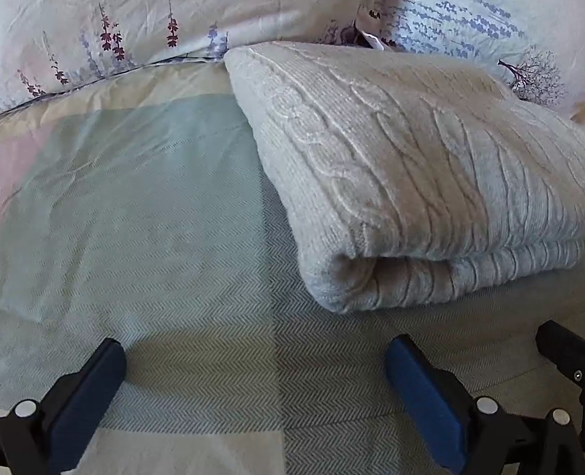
What's the z-distance of the patchwork bedspread at 116,208 from the camera?

The patchwork bedspread at 116,208 sits 140 mm from the camera.

what is distance between the surface at 8,165 and the surface at 373,451

The real-world distance between the surface at 8,165 and the surface at 373,451 is approximately 295 mm.

Determine whether the surface at 197,284 is positioned at a distance of less than 300 mm from the camera. Answer yes or no.

yes

How far does the patchwork bedspread at 116,208 sit from the surface at 301,37?

From the surface at 301,37 to the patchwork bedspread at 116,208 it is 235 mm.

Let me know the depth of the surface at 502,243.

The z-distance from the camera to the surface at 502,243 is 116 mm.

Could you estimate how far the surface at 373,451 is from the camera?

The surface at 373,451 appears at a camera distance of 85 mm.

